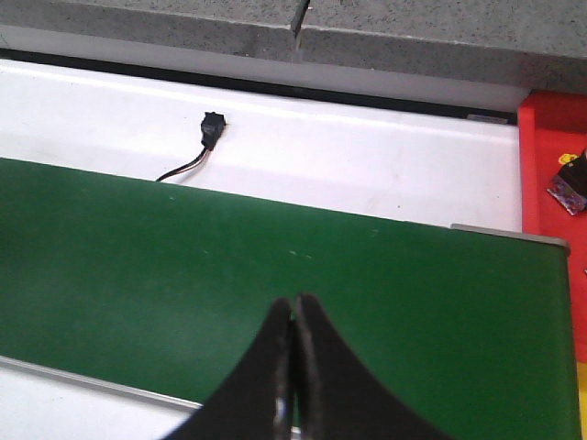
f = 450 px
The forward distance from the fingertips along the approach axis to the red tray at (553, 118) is 0.34 m.
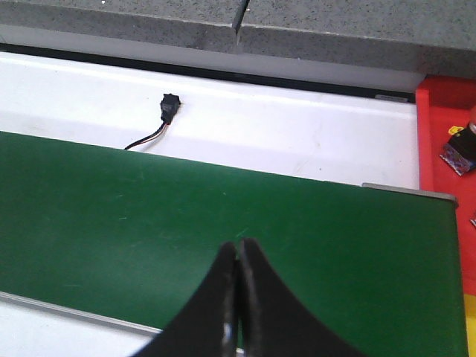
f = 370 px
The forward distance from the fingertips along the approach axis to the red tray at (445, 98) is 0.34 m.
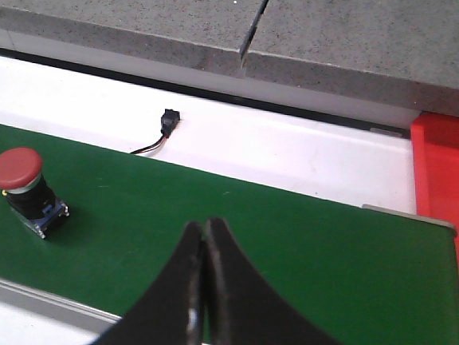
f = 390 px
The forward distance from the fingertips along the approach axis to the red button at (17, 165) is 0.15 m.
